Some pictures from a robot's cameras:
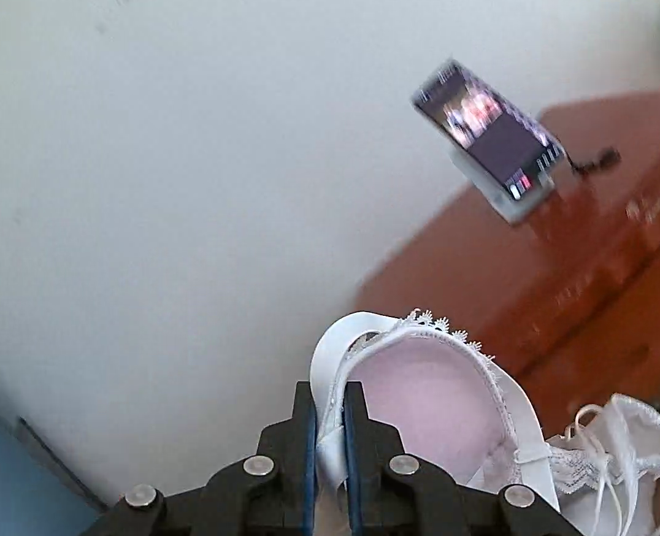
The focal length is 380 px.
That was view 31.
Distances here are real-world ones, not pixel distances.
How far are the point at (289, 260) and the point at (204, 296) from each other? 218 millimetres
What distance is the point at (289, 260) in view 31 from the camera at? 739 millimetres
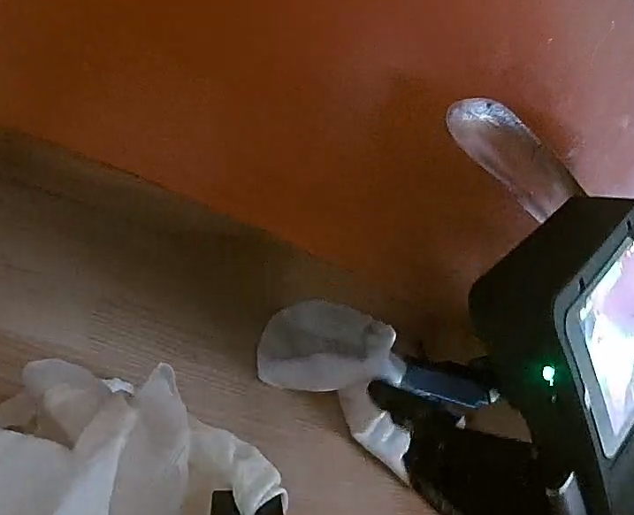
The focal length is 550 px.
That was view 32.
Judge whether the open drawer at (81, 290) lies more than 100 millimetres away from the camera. yes
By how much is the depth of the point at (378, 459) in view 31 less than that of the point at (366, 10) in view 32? 52 millimetres
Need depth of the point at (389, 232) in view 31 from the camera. 693 millimetres
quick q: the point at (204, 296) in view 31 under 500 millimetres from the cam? no
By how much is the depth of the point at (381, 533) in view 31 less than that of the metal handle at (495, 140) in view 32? 108 millimetres
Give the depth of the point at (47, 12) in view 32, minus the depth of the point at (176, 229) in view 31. -633 millimetres
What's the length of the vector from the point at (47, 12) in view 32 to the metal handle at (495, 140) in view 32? 134 millimetres
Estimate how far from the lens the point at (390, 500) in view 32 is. 273 millimetres
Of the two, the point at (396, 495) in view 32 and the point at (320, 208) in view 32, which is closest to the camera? the point at (320, 208) in view 32
